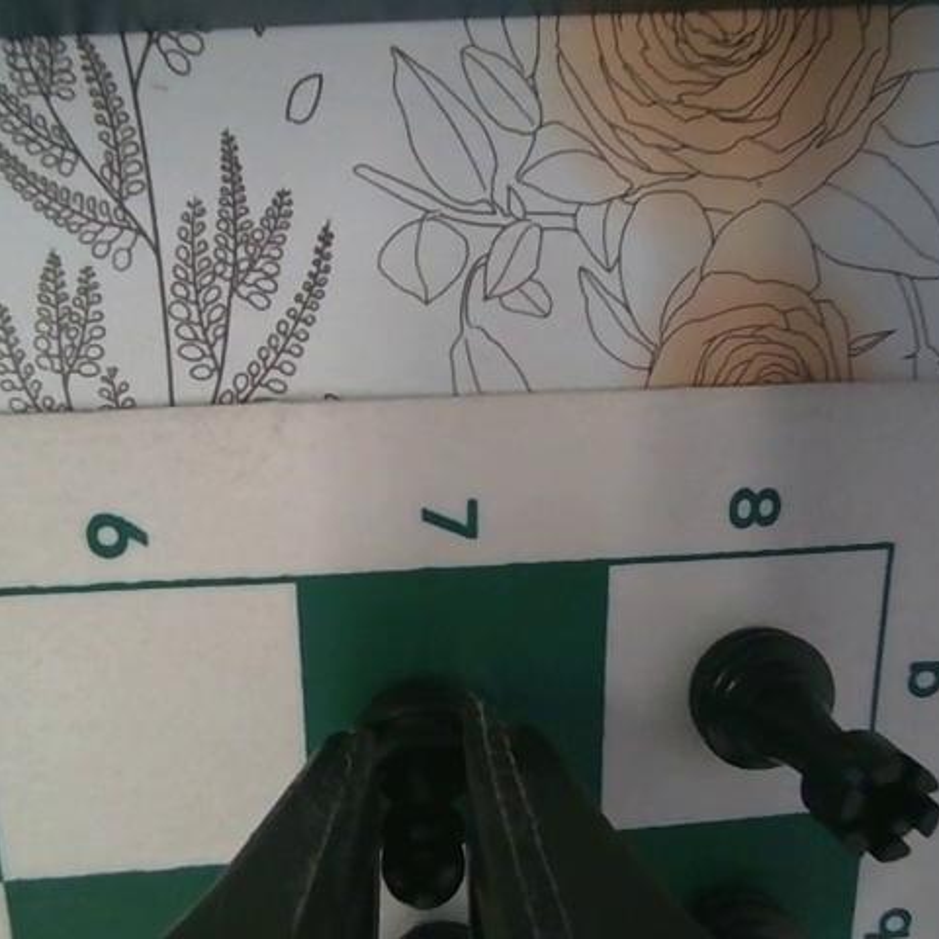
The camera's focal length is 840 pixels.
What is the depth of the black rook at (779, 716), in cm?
8.8
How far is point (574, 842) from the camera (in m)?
0.065
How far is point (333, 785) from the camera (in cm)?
7.7
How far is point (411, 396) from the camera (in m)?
0.095
